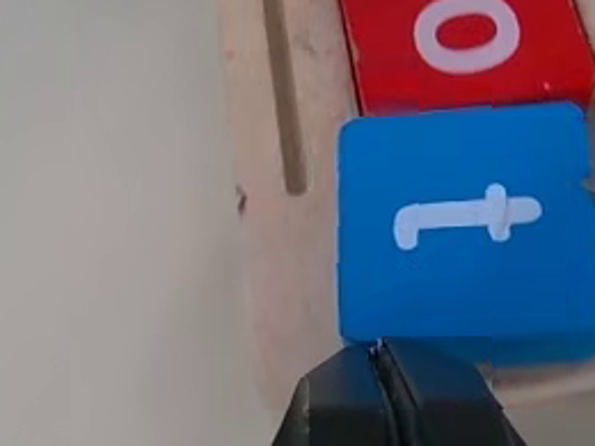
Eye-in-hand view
Depth comparison of pixel (342,282) and pixel (479,437): the farther is pixel (342,282).
Comparing pixel (330,8) and pixel (470,65), the smaller distance from the camera belongs to pixel (470,65).
Seen from the camera, pixel (264,94) lies at a depth of 143 mm.
Pixel (273,259) has a depth from the camera of 129 mm.
The vector from pixel (273,259) to pixel (264,94) has a length of 29 mm.
Pixel (415,5) is at a depth of 135 mm.
A straight line from pixel (470,65) to pixel (330,8) would be 30 mm long.
